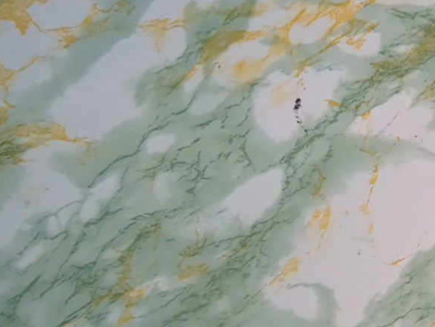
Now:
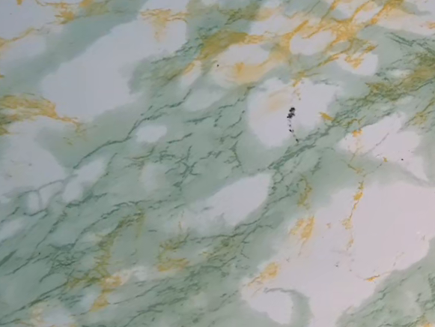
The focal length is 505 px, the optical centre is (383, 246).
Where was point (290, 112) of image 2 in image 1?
[296, 103]
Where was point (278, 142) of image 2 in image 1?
[287, 135]
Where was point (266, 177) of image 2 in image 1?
[278, 172]
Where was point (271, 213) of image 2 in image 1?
[286, 208]
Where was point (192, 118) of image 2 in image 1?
[199, 122]
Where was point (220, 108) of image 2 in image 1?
[226, 109]
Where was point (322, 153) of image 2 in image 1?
[332, 140]
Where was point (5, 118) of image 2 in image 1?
[19, 147]
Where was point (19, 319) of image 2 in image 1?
out of view
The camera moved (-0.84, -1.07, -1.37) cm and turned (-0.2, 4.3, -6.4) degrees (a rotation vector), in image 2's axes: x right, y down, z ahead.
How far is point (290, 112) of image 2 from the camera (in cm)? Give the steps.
Same point in image 1: (296, 103)
Lens distortion: small, but non-square pixels can throw off triangulation
Depth ≈ 31.9 cm
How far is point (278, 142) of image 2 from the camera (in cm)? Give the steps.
Same point in image 1: (287, 135)
Lens distortion: small, but non-square pixels can throw off triangulation
Depth ≈ 31.4 cm
